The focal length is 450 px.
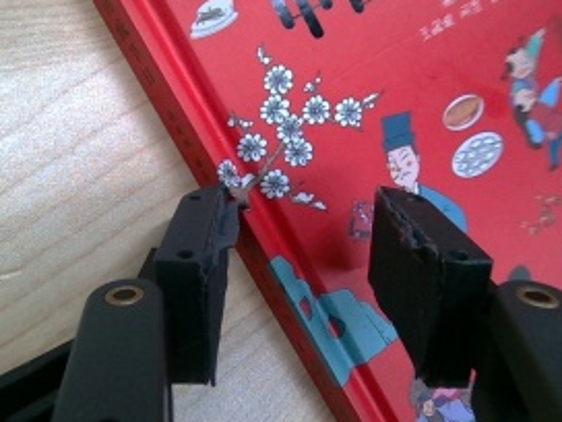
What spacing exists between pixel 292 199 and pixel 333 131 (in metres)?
0.019

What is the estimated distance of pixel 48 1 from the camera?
3.80 inches

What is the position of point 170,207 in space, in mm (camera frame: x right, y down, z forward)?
(-26, -1, 105)

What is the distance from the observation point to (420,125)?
4.60 inches

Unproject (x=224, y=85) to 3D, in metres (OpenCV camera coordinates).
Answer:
(-0.012, -0.027, 0.096)

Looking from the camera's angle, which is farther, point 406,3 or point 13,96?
point 406,3

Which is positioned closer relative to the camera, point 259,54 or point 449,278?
point 449,278

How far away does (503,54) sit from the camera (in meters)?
0.132

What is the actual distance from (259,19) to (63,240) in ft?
0.209

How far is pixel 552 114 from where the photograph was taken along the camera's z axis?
141 mm

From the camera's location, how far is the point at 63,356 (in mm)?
62

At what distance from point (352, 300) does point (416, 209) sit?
0.030 meters

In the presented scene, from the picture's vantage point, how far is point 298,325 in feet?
0.346

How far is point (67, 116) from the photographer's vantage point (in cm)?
9.4

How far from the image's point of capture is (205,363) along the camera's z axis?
71mm

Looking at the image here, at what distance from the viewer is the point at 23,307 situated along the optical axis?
0.083m

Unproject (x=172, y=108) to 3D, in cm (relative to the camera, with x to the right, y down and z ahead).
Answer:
(-2.3, -2.2, 9.5)

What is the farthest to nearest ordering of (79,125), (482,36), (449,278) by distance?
(482,36), (79,125), (449,278)

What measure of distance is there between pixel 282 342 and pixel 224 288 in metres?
0.036

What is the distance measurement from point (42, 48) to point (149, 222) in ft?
0.144

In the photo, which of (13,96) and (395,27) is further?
(395,27)

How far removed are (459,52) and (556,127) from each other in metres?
0.044

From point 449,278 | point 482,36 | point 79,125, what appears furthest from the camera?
point 482,36
